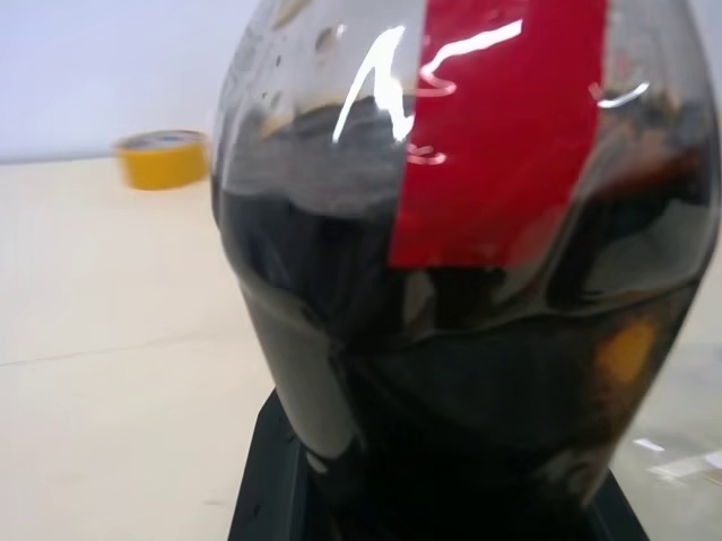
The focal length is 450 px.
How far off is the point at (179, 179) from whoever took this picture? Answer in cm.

44.5 cm

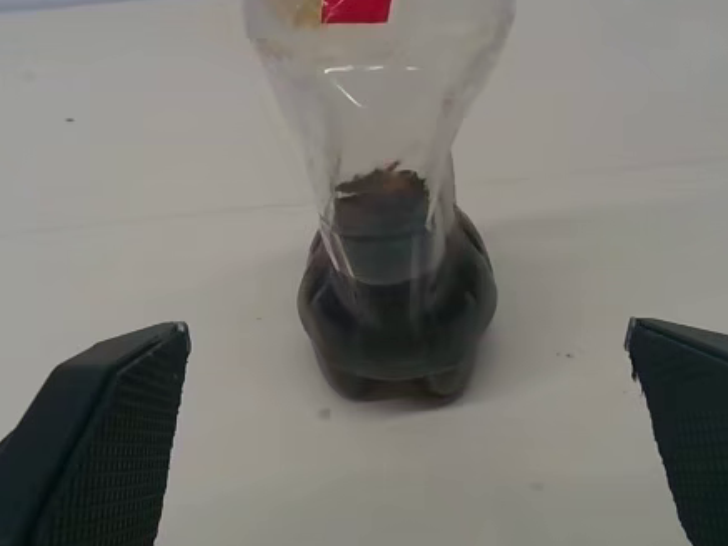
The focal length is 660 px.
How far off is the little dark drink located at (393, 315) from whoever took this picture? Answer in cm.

16.1 cm

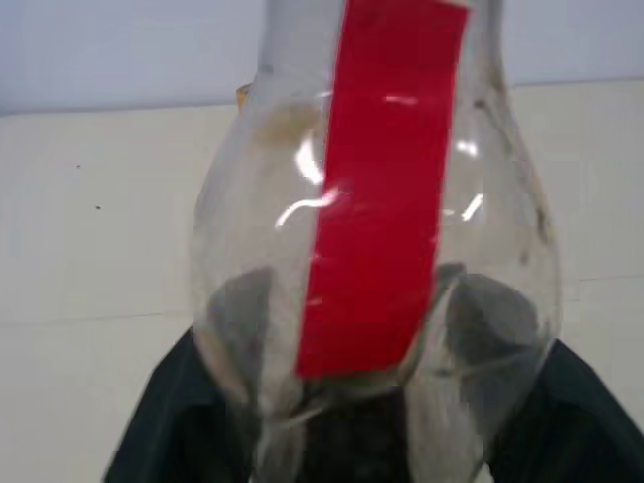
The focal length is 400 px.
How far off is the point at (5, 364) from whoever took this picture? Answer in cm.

17.7 cm

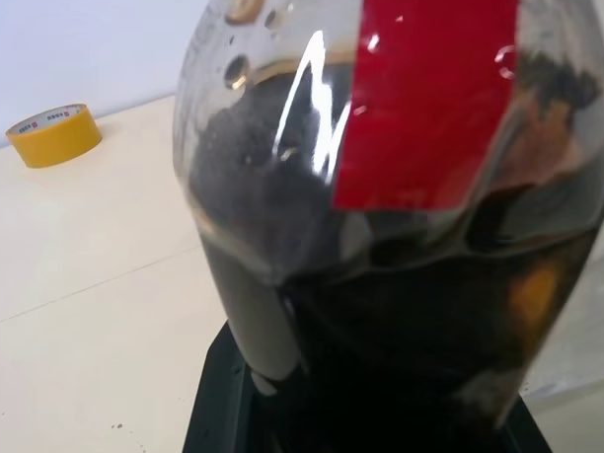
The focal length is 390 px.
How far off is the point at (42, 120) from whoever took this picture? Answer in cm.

46.0 cm

